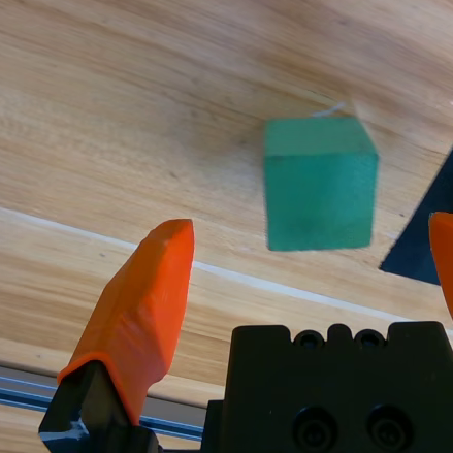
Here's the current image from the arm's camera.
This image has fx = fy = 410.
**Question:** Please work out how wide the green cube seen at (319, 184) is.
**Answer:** 1.5 inches

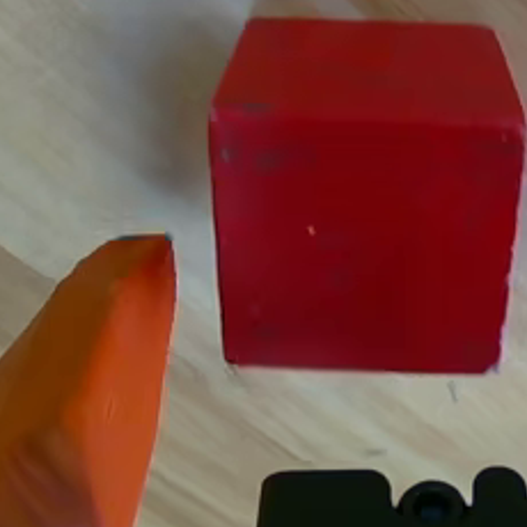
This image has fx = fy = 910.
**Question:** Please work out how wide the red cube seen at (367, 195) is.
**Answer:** 1.6 inches

